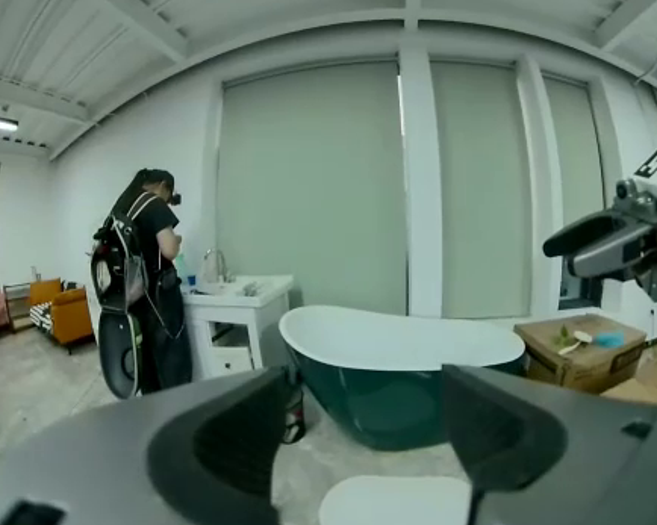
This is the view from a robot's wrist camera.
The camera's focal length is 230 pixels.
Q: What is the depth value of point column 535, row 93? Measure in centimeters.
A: It's roughly 106.1 cm from the lens.
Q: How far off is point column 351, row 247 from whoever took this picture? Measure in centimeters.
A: 167.6 cm or so.
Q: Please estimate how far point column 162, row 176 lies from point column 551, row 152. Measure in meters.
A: Roughly 2.646 m in a straight line.
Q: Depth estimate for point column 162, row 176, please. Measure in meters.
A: About 1.239 m.
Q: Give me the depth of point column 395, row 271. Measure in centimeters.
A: It's 162.0 cm away.
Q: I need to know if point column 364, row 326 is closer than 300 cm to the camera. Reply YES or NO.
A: YES
